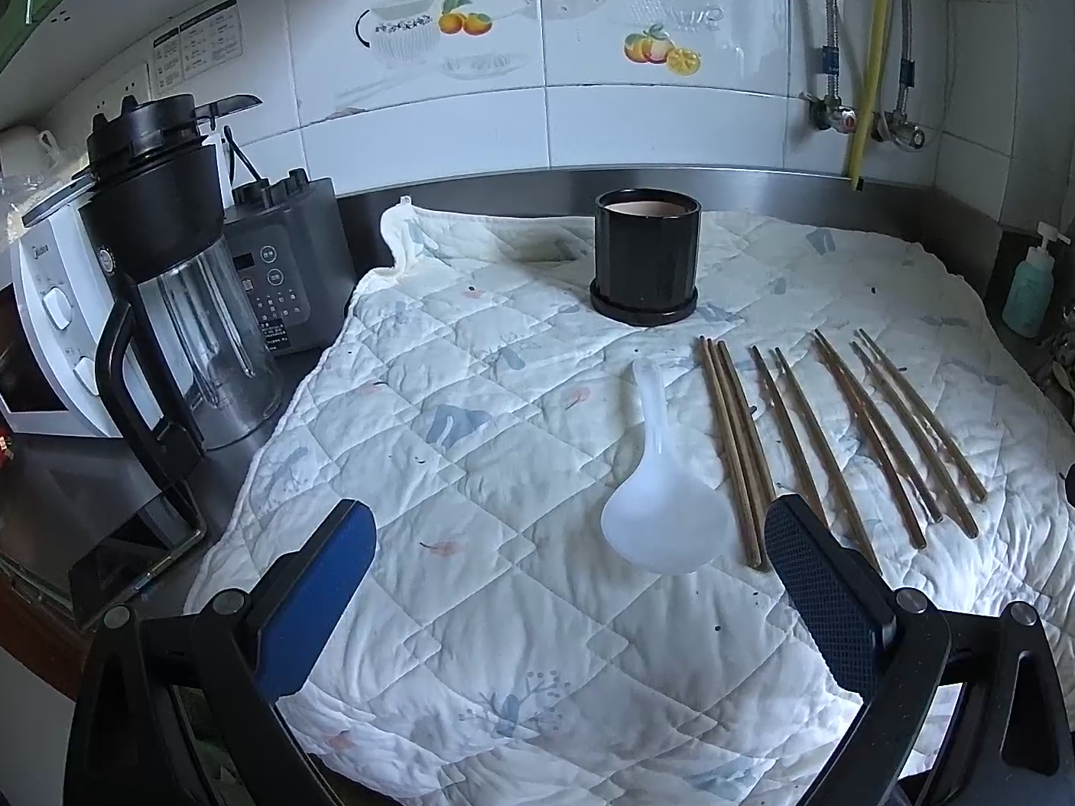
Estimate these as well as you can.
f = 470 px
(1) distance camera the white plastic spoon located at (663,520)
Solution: ~27.1 centimetres
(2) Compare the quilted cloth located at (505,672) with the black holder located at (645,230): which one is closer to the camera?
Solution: the quilted cloth
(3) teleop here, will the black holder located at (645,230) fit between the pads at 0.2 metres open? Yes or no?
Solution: yes
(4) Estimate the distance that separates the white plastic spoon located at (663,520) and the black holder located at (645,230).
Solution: ~25.8 centimetres
